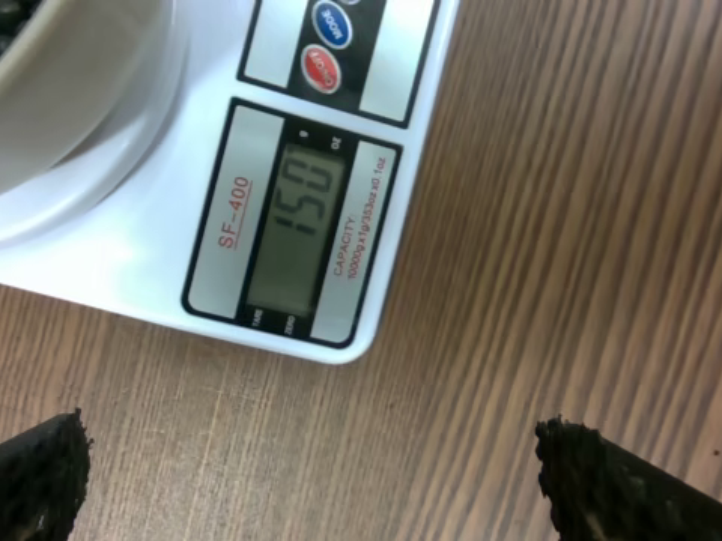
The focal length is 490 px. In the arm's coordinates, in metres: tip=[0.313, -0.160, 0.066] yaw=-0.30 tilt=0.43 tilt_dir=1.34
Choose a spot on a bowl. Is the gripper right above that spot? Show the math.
Bowl: at (42, 98)
Going straight down, the gripper lands at: (329, 372)
Error right in the image ≈ -0.046 m
Error up in the image ≈ 0.062 m
Image right, in the arm's axes = (cos(yaw), sin(yaw)) = (cos(-0.30), sin(-0.30)) = (0.955, -0.296)
Image up, in the arm's axes = (-sin(yaw), cos(yaw)) = (0.296, 0.955)
Move = error right * image right + error up * image up = -0.046 * (0.955, -0.296) + 0.062 * (0.296, 0.955) = (-0.026, 0.073) m
Target = tip + move = (0.313, -0.160) + (-0.026, 0.073) = (0.287, -0.087) m
Distance to move = sqrt((-0.026)^2 + 0.073^2) = 0.077 m
Lined up (within 0.02 m)? 0.077 >= 0.02, so no
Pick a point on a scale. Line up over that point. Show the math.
Scale: at (209, 226)
Going straight down, the gripper lands at: (329, 372)
Error right in the image ≈ -0.037 m
Error up in the image ≈ 0.046 m
Image right, in the arm's axes = (cos(yaw), sin(yaw)) = (cos(-0.30), sin(-0.30)) = (0.955, -0.296)
Image up, in the arm's axes = (-sin(yaw), cos(yaw)) = (0.296, 0.955)
Move = error right * image right + error up * image up = -0.037 * (0.955, -0.296) + 0.046 * (0.296, 0.955) = (-0.022, 0.055) m
Target = tip + move = (0.313, -0.160) + (-0.022, 0.055) = (0.291, -0.105) m
Distance to move = sqrt((-0.022)^2 + 0.055^2) = 0.059 m
Lined up before moving (within 0.02 m)? 0.059 >= 0.02, so no
